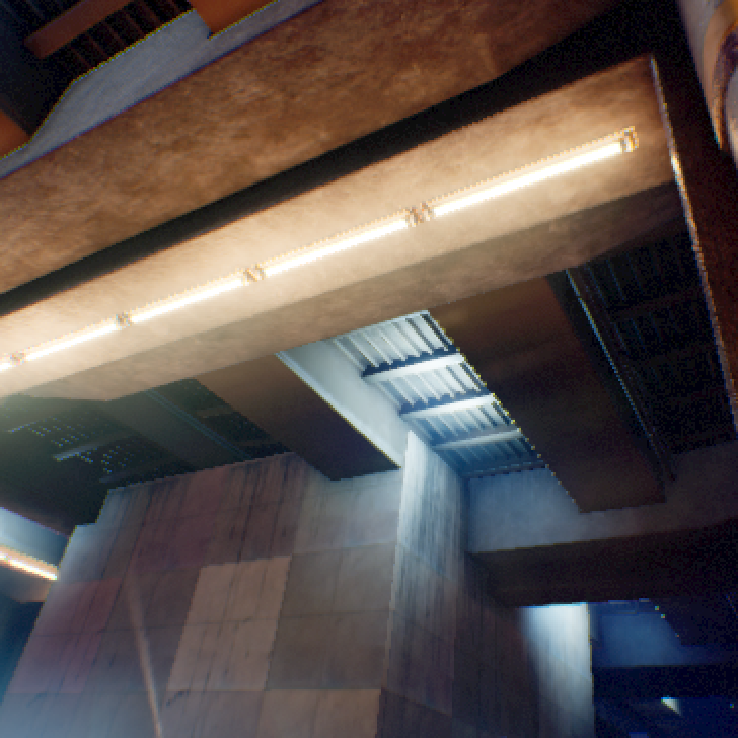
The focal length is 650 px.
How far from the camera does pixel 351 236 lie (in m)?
7.85

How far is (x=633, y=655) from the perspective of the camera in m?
26.3

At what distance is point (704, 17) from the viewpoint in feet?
13.6

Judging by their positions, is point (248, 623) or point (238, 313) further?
point (248, 623)

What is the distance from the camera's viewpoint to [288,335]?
10.7 m

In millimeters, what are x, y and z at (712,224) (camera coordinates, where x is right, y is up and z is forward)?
(2317, 974, 4141)

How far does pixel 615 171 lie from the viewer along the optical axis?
6.56 meters

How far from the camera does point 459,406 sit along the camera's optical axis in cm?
1562

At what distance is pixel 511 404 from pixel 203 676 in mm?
9755

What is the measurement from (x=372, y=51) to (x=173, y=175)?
3.12 m

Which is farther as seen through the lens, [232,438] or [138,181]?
[232,438]

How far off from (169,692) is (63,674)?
418cm

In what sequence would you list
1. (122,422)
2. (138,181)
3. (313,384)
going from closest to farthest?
(138,181)
(313,384)
(122,422)

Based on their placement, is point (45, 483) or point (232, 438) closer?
point (232, 438)

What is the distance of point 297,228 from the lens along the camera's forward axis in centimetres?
790

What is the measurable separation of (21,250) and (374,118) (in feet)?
19.2

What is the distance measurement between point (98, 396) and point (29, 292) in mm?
3463

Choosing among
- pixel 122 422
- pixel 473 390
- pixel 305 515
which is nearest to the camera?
pixel 473 390

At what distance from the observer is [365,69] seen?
266 inches

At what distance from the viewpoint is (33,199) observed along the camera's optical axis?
902 cm

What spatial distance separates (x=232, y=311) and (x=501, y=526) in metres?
11.3

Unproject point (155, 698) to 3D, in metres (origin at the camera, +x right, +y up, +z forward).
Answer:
(-5.02, -7.87, 16.23)

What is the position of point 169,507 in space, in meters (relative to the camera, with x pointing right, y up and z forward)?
(-5.82, -4.11, 20.00)
